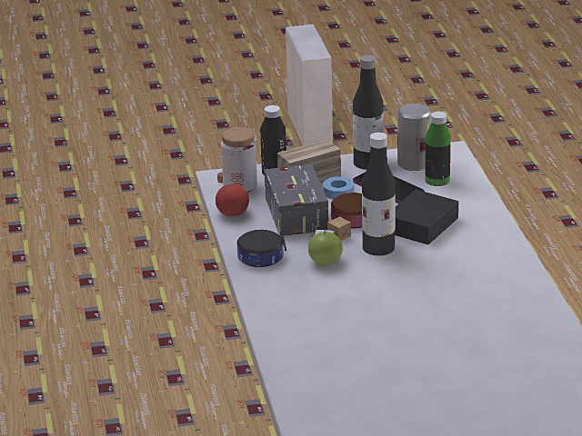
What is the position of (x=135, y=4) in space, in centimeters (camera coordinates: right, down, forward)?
(-53.4, -73.8, 600.1)

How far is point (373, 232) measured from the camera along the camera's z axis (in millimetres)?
3176

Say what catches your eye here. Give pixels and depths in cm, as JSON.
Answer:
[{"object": "bottle", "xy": [366, 112], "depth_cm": 343.0}, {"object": "jar", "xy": [239, 158], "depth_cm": 337.4}]

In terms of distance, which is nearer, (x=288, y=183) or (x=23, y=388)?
(x=288, y=183)

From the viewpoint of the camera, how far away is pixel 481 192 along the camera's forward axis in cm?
339.9

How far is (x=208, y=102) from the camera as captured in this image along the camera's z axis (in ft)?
17.406

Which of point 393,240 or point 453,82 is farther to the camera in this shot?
point 453,82

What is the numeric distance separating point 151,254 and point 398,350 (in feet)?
5.530

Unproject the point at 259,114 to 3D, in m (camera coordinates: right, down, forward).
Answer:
(-0.094, -0.309, 5.219)

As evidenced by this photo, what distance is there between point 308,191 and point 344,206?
0.240 ft

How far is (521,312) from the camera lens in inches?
118.87

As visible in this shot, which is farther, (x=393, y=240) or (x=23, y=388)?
(x=23, y=388)

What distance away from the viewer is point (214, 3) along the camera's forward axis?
5.991m

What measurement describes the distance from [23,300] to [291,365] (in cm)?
159.2

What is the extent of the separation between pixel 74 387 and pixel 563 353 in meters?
1.463

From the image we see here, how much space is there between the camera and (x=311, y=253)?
10.341 feet

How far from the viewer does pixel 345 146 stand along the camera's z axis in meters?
5.023

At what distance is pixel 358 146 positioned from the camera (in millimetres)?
3475
